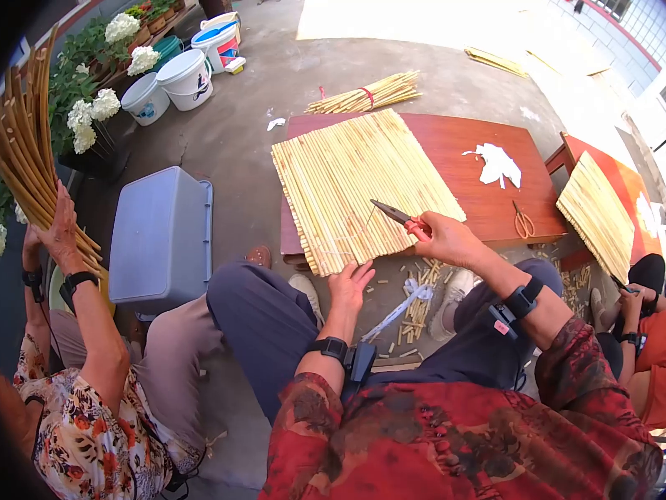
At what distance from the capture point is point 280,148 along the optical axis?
67.4cm

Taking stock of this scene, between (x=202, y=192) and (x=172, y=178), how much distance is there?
17.8cm

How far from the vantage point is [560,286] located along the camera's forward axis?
0.32 meters

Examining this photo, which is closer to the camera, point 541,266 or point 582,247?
point 541,266

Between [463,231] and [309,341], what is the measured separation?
302 millimetres

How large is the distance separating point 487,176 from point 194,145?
118.1cm

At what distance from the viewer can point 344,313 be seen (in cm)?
44.4

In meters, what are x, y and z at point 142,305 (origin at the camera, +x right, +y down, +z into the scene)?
(-0.734, 0.210, 0.760)

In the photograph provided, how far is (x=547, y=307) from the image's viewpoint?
23.5 cm

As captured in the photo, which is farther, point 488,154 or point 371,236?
point 488,154

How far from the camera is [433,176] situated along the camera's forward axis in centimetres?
62.7

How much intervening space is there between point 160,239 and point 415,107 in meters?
1.13

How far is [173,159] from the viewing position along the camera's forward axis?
37.11 inches

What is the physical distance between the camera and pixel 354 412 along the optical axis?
326 millimetres

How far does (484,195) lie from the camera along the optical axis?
63.8 centimetres

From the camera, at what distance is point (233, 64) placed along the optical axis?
3.378 feet

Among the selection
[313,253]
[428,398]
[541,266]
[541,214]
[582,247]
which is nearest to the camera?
[428,398]

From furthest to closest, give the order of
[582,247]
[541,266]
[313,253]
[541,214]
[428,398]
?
[582,247] > [541,214] > [313,253] > [541,266] > [428,398]

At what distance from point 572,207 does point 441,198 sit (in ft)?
1.57

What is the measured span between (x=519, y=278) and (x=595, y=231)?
2.084 feet

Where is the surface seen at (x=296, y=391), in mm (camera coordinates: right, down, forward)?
(-53, 193, 312)

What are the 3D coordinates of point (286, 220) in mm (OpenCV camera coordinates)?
(-115, -72, 619)

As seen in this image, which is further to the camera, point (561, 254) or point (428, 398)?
point (561, 254)
